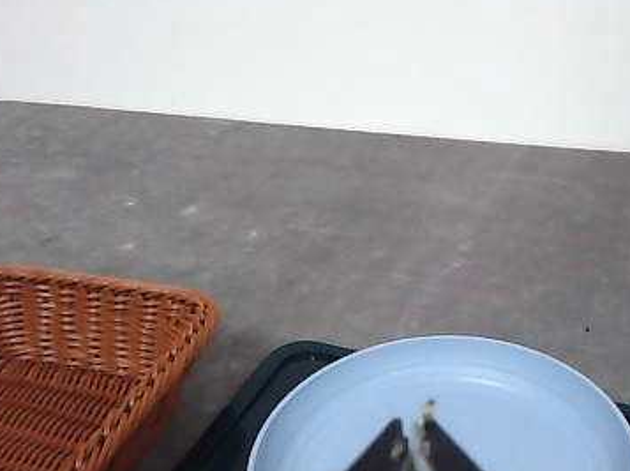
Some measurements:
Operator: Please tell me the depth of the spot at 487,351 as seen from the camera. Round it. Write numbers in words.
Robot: Eighteen inches
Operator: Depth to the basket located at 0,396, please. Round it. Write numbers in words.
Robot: Twenty inches
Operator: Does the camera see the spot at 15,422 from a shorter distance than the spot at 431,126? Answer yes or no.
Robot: Yes
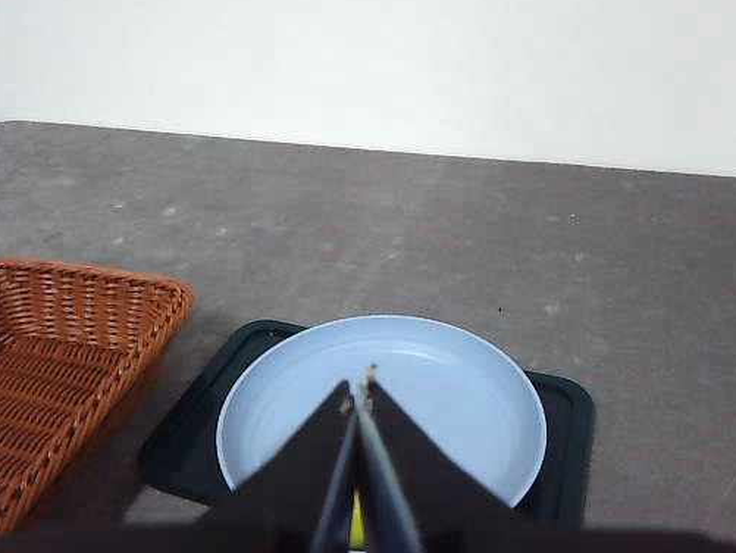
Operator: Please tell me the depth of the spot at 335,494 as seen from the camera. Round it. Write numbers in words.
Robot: Four inches
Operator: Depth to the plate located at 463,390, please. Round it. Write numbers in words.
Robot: Seventeen inches
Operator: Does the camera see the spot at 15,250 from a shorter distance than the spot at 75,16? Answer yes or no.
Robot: Yes
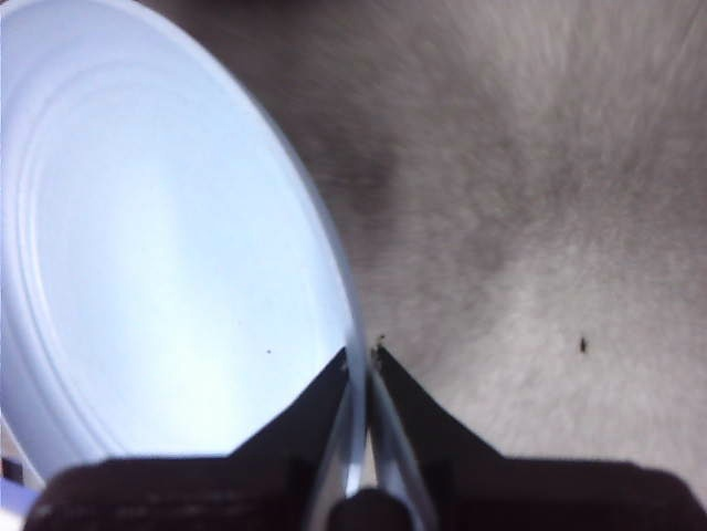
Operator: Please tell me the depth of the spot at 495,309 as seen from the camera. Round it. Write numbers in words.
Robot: Seven inches
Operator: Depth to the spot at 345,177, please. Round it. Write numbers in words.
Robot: Eight inches
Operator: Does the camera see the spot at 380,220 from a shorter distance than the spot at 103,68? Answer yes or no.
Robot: No
